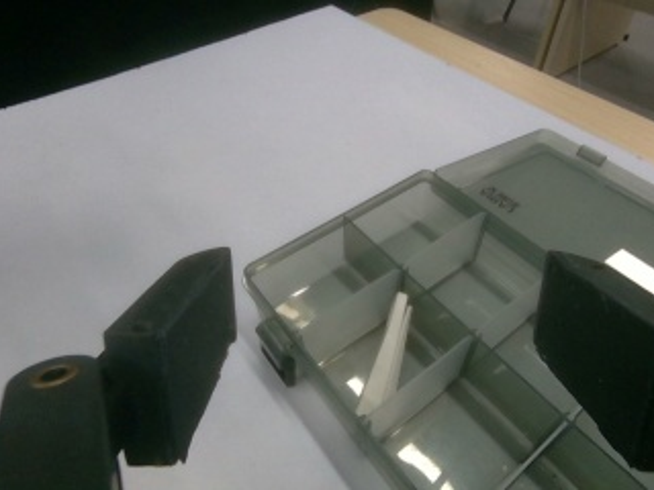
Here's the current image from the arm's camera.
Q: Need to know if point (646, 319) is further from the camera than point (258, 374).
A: No
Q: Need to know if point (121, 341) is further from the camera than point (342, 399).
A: No
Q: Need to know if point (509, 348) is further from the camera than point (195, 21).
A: No
